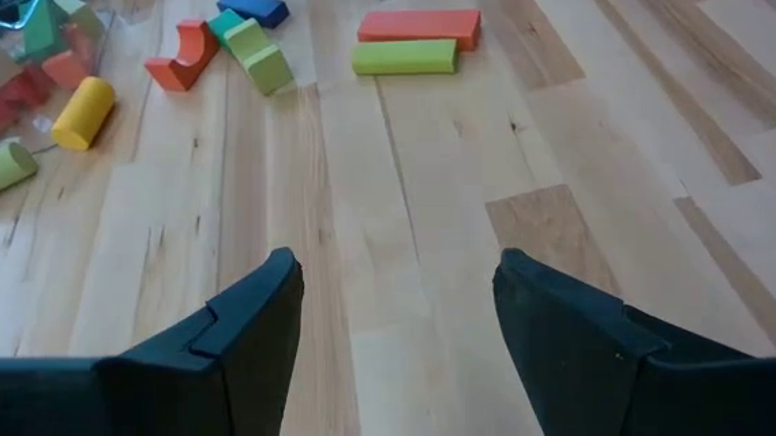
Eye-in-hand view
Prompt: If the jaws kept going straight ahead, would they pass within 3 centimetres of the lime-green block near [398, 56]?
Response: No

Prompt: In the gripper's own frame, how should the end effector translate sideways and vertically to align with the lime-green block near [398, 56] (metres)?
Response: Move the gripper 0.020 metres right and 0.041 metres up.

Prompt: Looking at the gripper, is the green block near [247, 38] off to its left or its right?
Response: Left, that's it.

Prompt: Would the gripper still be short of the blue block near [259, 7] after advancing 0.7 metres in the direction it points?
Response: No

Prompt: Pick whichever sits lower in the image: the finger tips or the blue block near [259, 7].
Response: The finger tips are lower in the image.

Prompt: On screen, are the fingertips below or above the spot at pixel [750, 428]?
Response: The fingertips appear above the spot at pixel [750, 428] in the photo.

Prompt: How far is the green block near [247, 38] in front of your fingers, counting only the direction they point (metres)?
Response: Around 0.286 metres forward.

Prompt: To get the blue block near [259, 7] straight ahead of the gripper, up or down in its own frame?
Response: In the gripper's frame, pointing straight at the blue block near [259, 7] requires the gripper to move up.

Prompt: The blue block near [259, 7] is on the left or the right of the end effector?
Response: I'd say left.

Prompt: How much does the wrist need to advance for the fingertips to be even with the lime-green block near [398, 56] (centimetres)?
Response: Looks like 23.8 centimetres.

